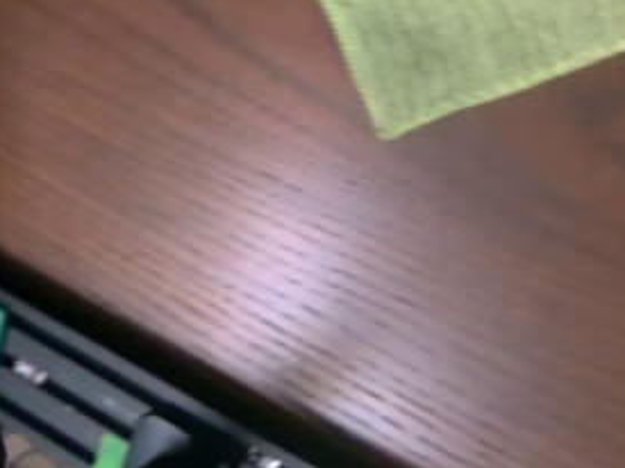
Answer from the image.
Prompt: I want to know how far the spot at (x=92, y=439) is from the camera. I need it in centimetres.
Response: approx. 33.3 cm

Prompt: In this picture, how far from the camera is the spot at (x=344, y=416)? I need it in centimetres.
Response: approx. 30.8 cm

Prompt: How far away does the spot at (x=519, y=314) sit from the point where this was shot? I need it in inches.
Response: approx. 10.8 in

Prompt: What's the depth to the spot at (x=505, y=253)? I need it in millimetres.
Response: approx. 273 mm

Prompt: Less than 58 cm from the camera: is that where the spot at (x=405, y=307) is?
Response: yes

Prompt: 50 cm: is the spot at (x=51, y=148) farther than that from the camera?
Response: no

